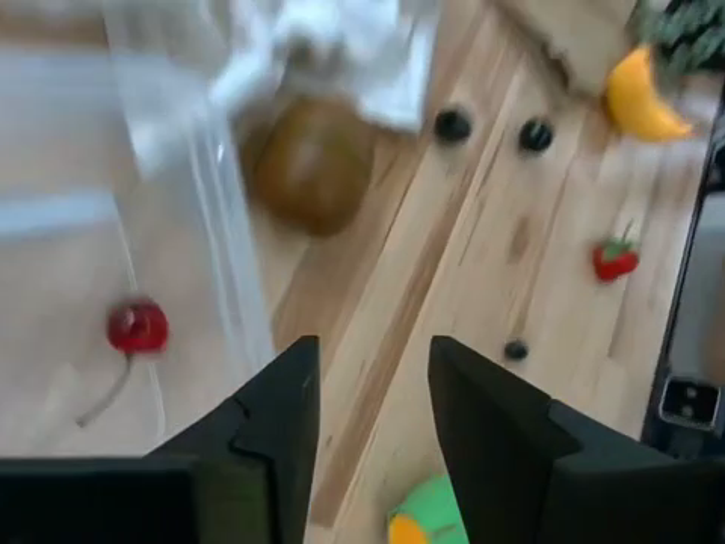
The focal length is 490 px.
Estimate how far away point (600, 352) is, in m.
0.43
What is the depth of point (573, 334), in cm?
40.5
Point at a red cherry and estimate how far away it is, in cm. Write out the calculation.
Pixel: (135, 319)
Edge pixels: (107, 328), (167, 324)
Apparent size = sqrt((167 - 107)**2 + (328 - 324)**2) = 60 px
True size ~ 2.4 cm
Distance = focal length * true size / apparent size = 490 * 2.4 / 60 = 19.6 cm
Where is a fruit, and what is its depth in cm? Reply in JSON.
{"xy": [645, 118], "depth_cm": 42.6}
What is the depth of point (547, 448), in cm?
6.1
